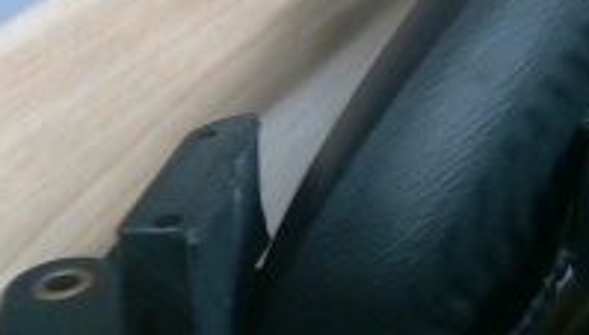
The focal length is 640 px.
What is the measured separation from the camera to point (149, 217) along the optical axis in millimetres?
76

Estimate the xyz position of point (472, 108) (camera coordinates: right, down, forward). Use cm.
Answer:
(2.4, -0.8, 8.5)

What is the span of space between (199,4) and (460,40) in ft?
0.390

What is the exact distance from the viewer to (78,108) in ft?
0.552

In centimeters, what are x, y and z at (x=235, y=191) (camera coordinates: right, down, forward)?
(-0.8, 0.3, 8.7)

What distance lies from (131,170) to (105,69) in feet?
0.102

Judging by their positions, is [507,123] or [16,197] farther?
[16,197]

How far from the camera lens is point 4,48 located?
174 millimetres

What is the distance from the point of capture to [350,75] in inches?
7.33

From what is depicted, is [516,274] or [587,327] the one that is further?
[587,327]

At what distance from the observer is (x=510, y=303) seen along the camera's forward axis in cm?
8.9

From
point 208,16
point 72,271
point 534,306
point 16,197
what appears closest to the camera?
point 72,271

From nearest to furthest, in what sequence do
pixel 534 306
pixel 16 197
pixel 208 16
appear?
pixel 534 306, pixel 16 197, pixel 208 16

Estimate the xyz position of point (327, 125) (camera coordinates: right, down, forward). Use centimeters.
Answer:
(0.9, -1.1, 17.6)

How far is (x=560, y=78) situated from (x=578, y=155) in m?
0.012

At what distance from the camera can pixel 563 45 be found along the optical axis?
8.8 cm

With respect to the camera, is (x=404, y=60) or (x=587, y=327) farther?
(x=587, y=327)

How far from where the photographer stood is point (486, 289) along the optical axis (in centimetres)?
8.6

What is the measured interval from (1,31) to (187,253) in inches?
5.13

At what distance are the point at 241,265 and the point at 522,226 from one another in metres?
0.039

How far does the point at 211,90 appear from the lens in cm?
17.7

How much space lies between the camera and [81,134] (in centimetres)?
16.5

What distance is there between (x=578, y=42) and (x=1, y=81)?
13.9 centimetres
